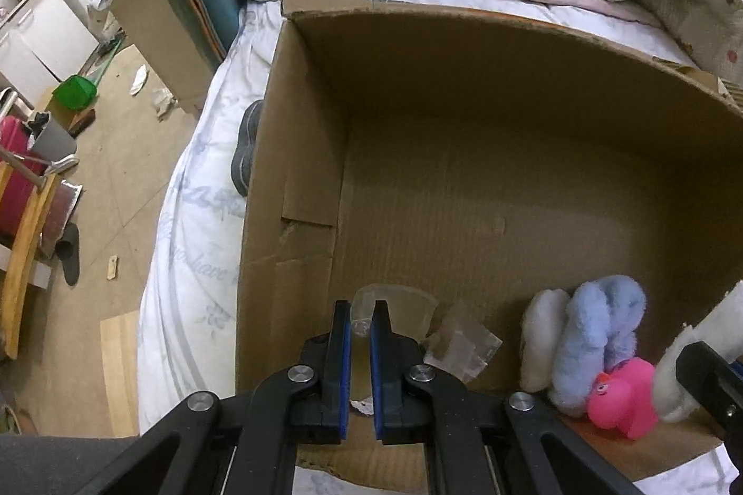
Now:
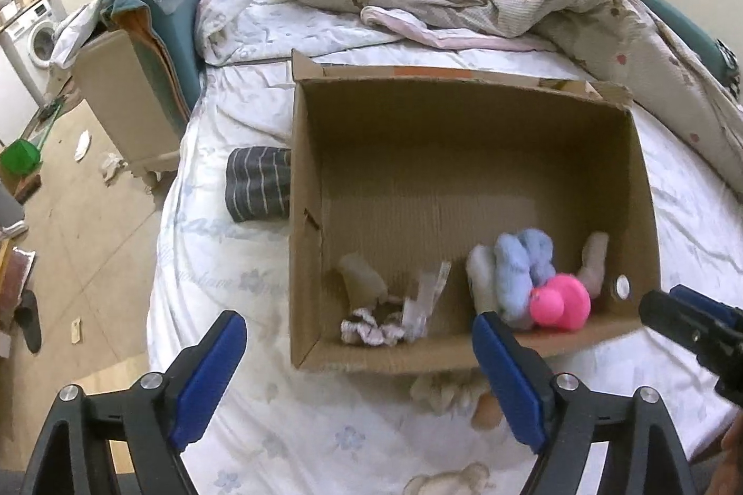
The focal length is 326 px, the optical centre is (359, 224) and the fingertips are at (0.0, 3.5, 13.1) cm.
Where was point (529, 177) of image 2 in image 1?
[630, 197]
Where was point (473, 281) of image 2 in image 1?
[527, 341]
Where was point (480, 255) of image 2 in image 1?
[547, 307]
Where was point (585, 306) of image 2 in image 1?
[655, 411]
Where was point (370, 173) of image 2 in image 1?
[418, 154]
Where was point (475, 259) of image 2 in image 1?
[539, 312]
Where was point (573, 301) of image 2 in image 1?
[643, 403]
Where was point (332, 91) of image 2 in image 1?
[344, 31]
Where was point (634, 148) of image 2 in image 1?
out of view
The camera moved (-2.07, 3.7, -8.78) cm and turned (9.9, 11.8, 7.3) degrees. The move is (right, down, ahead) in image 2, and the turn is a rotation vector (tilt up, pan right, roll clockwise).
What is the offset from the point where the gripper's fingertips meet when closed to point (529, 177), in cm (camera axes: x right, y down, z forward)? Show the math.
Same point in image 1: (630, 197)
Lens distortion: too large to triangulate
Depth by eye: about 29.2 cm
Right of the camera: about 17.0 cm
Down from the camera: about -4.7 cm
From the fingertips = (right, down, depth) - fingertips = (17.0, -4.7, 29.2) - (0.0, 3.5, 13.1) = (17.0, -8.2, 16.1) cm
Between the fingers? no
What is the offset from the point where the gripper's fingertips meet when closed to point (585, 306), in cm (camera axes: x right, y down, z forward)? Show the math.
Same point in image 1: (655, 411)
Lens distortion: too large to triangulate
Depth by eye: about 19.6 cm
Right of the camera: about 17.0 cm
Down from the camera: about 6.1 cm
From the fingertips = (right, down, depth) - fingertips = (17.0, 6.1, 19.6) - (0.0, 3.5, 13.1) = (17.0, 2.6, 6.5) cm
Between the fingers? no
